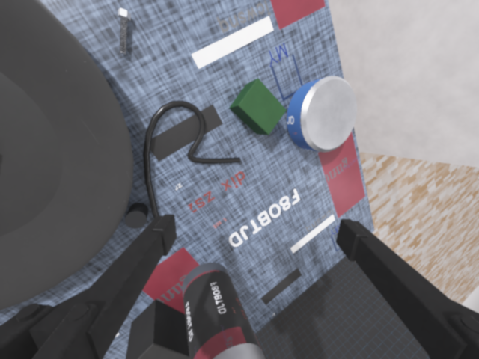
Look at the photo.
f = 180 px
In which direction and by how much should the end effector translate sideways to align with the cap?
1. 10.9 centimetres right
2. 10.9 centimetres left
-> 2.
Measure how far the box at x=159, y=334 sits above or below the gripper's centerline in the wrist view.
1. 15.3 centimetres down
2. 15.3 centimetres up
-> 1.
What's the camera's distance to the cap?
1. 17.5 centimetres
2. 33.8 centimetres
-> 1.
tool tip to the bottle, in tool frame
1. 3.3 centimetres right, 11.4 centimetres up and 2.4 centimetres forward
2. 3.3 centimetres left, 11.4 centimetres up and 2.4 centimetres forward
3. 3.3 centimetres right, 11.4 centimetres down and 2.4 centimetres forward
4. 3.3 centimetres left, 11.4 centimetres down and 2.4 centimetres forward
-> 4.
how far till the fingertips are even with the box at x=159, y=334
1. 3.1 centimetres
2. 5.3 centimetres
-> 1.
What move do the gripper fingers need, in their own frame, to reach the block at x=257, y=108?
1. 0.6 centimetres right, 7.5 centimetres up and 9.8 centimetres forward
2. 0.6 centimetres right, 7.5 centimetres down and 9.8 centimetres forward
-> 1.
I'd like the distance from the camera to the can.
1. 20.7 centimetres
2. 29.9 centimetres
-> 1.
